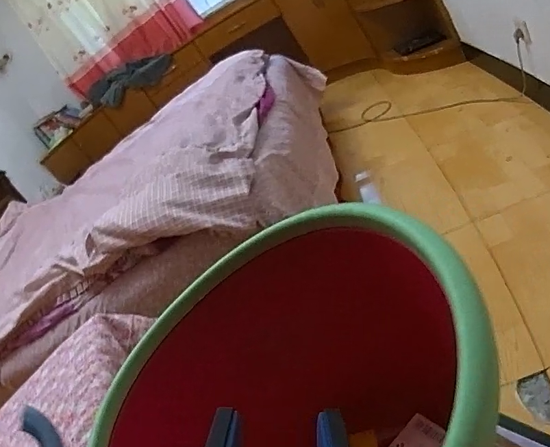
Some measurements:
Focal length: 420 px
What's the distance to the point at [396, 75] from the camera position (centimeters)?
Around 232.3cm.
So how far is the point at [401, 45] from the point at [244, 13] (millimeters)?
Around 1071mm.
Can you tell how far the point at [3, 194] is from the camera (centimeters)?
Around 269.2cm.
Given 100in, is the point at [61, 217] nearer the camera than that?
Yes.
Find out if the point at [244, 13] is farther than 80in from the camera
Yes.
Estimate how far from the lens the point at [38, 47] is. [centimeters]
Around 310.1cm.
